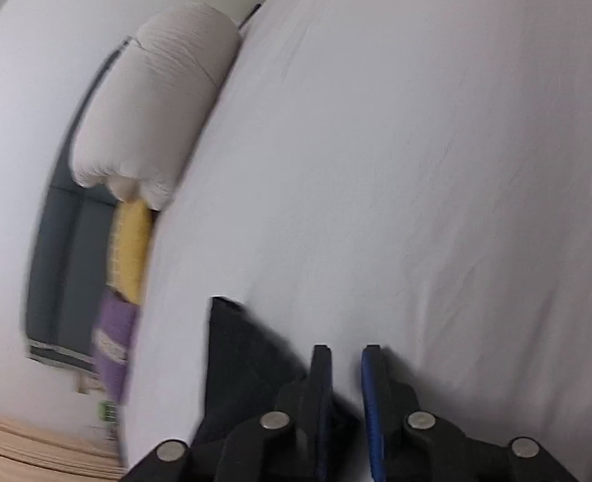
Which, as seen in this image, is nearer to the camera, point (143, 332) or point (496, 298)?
point (496, 298)

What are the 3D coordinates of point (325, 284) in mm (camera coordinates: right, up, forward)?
(17, -24, 193)

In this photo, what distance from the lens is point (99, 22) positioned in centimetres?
152.7

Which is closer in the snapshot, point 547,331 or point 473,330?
point 547,331

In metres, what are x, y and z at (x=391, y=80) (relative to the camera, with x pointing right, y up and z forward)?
(0.055, 0.099, 0.188)

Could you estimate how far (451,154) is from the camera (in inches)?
5.29

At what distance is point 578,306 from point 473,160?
0.238 ft

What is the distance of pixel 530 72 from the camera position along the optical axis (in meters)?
0.105

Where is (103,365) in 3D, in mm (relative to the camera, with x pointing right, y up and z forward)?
(-792, -476, 1160)

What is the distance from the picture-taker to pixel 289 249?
242mm

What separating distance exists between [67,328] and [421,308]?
2126 millimetres

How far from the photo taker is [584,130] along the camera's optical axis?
0.270ft

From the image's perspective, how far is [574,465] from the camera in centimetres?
5.8

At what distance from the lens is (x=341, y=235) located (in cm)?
19.0

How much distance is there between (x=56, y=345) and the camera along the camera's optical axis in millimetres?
1619

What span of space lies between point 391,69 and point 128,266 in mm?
1210

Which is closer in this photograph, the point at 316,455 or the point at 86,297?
the point at 316,455

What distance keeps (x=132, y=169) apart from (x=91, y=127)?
0.623 ft

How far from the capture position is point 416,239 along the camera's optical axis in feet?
0.462

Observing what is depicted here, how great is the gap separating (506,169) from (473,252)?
0.035 meters

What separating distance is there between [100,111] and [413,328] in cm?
96.0

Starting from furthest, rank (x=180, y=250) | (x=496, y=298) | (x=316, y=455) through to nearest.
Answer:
(x=180, y=250)
(x=496, y=298)
(x=316, y=455)

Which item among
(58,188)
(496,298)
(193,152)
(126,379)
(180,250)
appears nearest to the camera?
(496,298)
